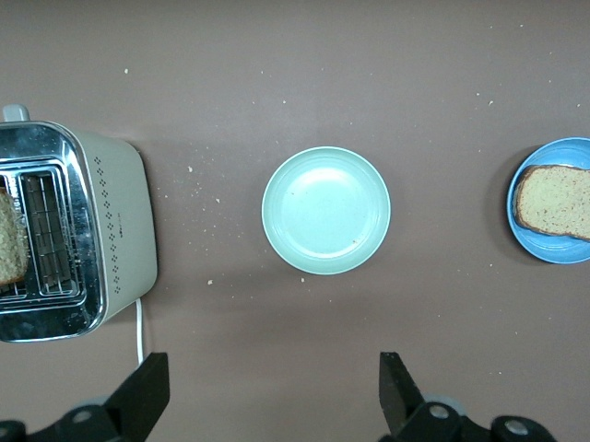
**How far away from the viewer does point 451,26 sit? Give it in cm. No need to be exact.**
55 cm

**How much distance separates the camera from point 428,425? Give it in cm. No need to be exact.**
10 cm

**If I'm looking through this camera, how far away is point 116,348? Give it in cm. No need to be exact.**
59 cm

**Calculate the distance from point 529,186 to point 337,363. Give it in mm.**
417 mm

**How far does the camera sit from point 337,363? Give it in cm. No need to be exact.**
60 cm

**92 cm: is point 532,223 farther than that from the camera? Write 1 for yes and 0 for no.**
0

